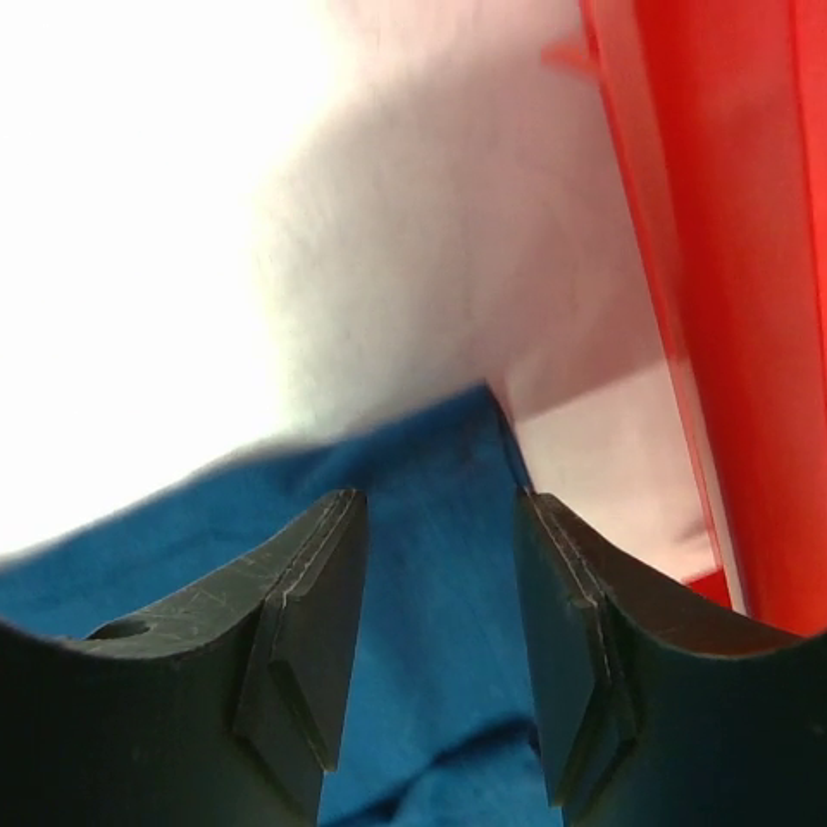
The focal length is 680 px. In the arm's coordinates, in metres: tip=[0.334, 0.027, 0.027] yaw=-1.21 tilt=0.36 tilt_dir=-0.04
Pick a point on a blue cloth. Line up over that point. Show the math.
Blue cloth: at (438, 724)
Where the gripper would land: (415, 441)
Gap right in the picture ≈ 0.006 m
Gap up in the picture ≈ -0.111 m
Picture right, in the arm's axes = (cos(yaw), sin(yaw)) = (cos(-1.21), sin(-1.21)) = (0.353, -0.936)
Picture up, in the arm's axes = (-sin(yaw), cos(yaw)) = (0.936, 0.353)
Move = gap right × picture right + gap up × picture up = 0.006 × (0.353, -0.936) + (-0.111) × (0.936, 0.353) = (-0.102, -0.045) m
Target = tip + move = (0.334, 0.027) + (-0.102, -0.045) = (0.232, -0.018) m
Length of the move = √((-0.102)² + (-0.045)²) = 0.111 m
Lined up before the move (within 0.02 m)? 0.111 ≥ 0.02, so no
